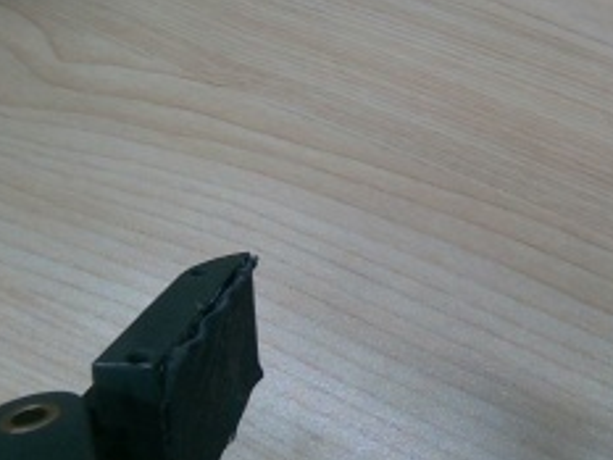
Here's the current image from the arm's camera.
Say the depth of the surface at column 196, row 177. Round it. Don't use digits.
seven inches
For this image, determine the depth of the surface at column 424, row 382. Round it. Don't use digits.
five inches
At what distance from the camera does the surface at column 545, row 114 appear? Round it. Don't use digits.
seven inches
